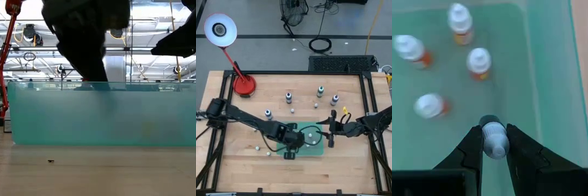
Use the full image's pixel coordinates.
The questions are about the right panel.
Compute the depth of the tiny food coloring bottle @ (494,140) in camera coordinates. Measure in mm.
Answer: Roughly 87 millimeters from the viewpoint.
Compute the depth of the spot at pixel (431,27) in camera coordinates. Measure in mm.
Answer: Roughly 186 millimeters from the viewpoint.
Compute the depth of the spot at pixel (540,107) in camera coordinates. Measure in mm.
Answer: Roughly 183 millimeters from the viewpoint.
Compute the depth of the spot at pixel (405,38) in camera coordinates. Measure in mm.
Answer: Roughly 141 millimeters from the viewpoint.
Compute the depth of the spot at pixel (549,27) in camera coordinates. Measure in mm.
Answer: Roughly 194 millimeters from the viewpoint.
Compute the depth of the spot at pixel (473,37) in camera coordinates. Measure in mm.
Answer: Roughly 188 millimeters from the viewpoint.
